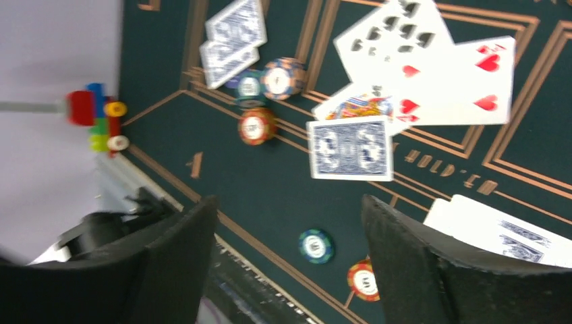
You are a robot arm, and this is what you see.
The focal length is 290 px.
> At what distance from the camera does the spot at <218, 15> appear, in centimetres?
~38.1 cm
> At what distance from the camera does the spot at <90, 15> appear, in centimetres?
~53.2 cm
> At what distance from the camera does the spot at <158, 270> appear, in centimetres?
~8.4 cm
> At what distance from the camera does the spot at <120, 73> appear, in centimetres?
~55.4 cm
